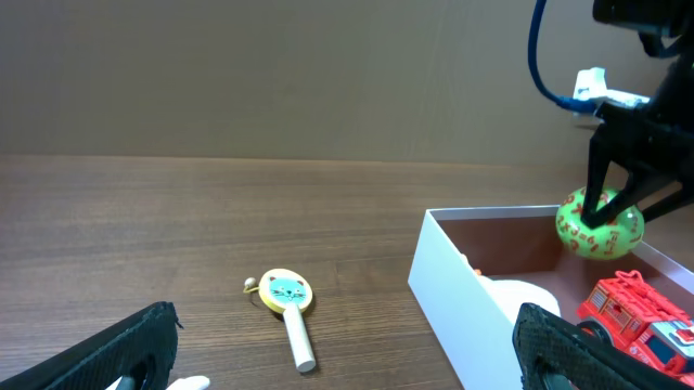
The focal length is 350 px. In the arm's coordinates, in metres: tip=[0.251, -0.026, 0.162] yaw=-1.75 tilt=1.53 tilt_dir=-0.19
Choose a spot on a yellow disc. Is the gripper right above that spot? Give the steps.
Yellow disc: at (285, 288)
Spot straight below the gripper: below the picture
Error right in the picture: about -0.040 m
Error up in the picture: about 0.177 m
Picture right, in the arm's axes = (cos(yaw), sin(yaw)) = (cos(-1.75), sin(-1.75)) = (-0.178, -0.984)
Picture up, in the arm's axes = (-sin(yaw), cos(yaw)) = (0.984, -0.178)
Move = error right * picture right + error up * picture up = -0.040 * (-0.178, -0.984) + 0.177 * (0.984, -0.178) = (0.181, 0.008) m
New position = tip + move = (0.251, -0.026) + (0.181, 0.008) = (0.432, -0.018) m
Distance to move = sqrt(0.181^2 + 0.008^2) = 0.181 m
Lined up (within 0.02 m)? 0.181 >= 0.02, so no
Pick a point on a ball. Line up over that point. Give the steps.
Ball: at (603, 243)
Spot straight below the gripper: below the picture
Error right in the picture: about 0.240 m
Error up in the picture: about 0.187 m
Picture right, in the arm's axes = (cos(yaw), sin(yaw)) = (cos(-1.75), sin(-1.75)) = (-0.178, -0.984)
Picture up, in the arm's axes = (-sin(yaw), cos(yaw)) = (0.984, -0.178)
Move = error right * picture right + error up * picture up = 0.240 * (-0.178, -0.984) + 0.187 * (0.984, -0.178) = (0.141, -0.269) m
New position = tip + move = (0.251, -0.026) + (0.141, -0.269) = (0.392, -0.295) m
Distance to move = sqrt(0.141^2 + (-0.269)^2) = 0.304 m
Lined up to begin with (within 0.02 m)? 0.304 >= 0.02, so no
